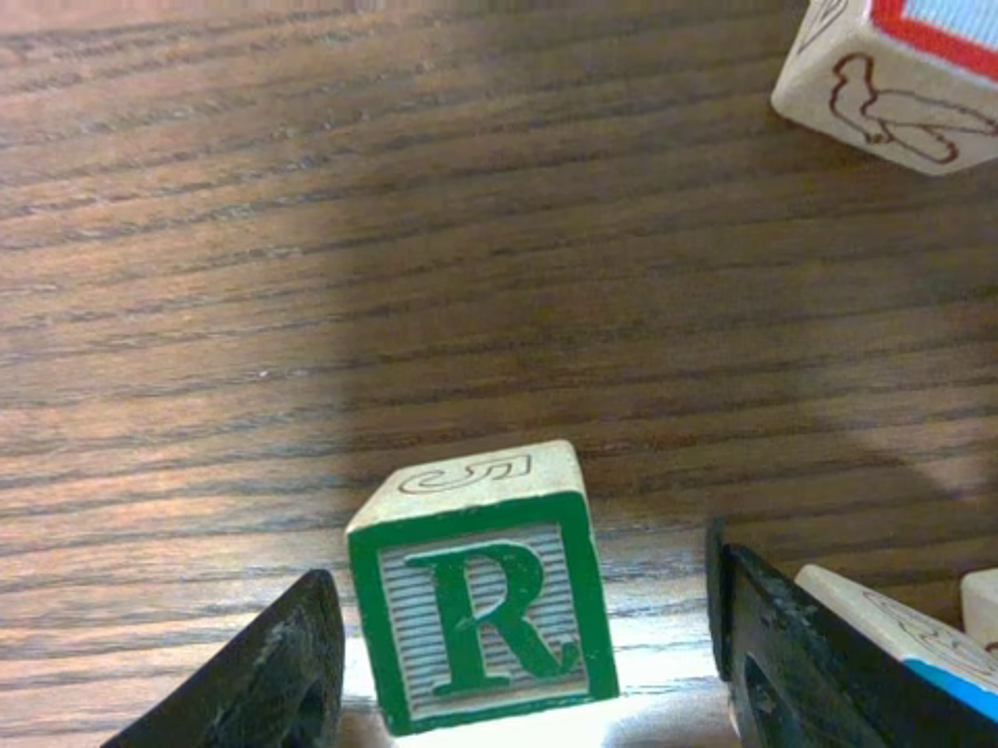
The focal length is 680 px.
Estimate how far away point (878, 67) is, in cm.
8.0
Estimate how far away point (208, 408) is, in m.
0.112
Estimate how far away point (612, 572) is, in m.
0.113
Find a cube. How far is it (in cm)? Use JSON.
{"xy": [470, 539], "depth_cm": 8.2}
